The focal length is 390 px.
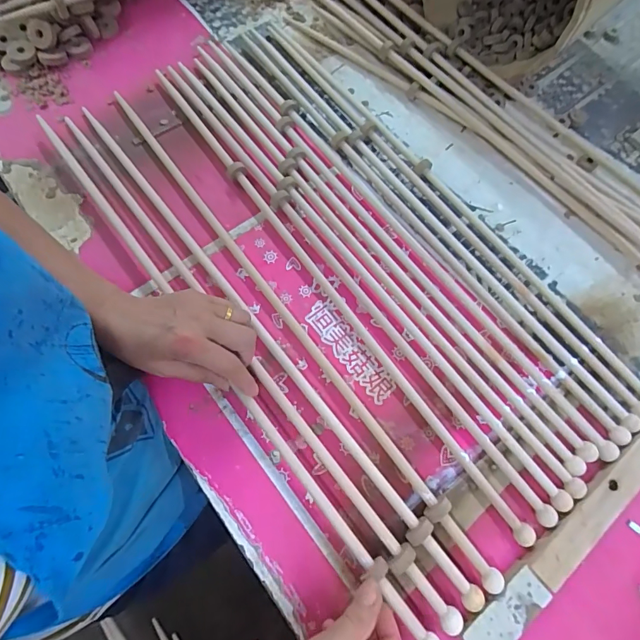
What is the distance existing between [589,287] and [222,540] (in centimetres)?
79.8

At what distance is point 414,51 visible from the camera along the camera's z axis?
532 millimetres

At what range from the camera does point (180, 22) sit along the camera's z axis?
58.5 centimetres

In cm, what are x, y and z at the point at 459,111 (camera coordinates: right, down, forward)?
(19.5, -29.1, 52.6)

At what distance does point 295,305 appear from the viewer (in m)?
0.45

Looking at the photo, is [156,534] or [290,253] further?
[290,253]

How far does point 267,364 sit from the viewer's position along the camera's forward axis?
42.0cm

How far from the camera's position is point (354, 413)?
1.336 feet

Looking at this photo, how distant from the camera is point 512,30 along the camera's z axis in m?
0.55

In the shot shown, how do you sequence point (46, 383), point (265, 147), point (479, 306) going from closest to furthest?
point (46, 383), point (479, 306), point (265, 147)

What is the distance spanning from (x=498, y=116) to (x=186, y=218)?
43.8 centimetres

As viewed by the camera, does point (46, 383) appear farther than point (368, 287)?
No

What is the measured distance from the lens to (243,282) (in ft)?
1.49

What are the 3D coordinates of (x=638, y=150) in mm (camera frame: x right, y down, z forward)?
(442, -237, 521)

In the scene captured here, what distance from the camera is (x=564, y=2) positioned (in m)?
0.49

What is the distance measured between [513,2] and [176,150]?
0.53 metres

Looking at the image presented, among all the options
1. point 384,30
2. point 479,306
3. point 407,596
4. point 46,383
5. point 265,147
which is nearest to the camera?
point 46,383

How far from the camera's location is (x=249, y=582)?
31.64 inches

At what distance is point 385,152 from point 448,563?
18.39 inches

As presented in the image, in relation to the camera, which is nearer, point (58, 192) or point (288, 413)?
point (288, 413)

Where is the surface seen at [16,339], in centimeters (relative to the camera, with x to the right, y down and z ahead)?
(-17.9, 1.1, 23.8)

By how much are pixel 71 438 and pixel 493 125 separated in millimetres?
583

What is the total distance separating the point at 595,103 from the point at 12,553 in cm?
78.5
